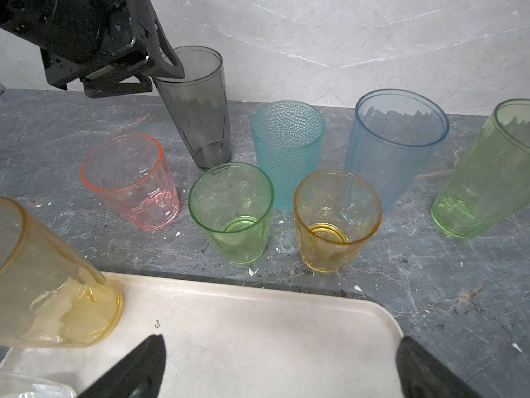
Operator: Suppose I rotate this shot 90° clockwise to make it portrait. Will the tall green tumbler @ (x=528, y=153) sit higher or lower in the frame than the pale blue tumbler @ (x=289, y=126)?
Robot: Lower
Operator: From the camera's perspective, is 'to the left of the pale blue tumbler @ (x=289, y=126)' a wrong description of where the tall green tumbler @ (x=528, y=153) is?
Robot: Yes
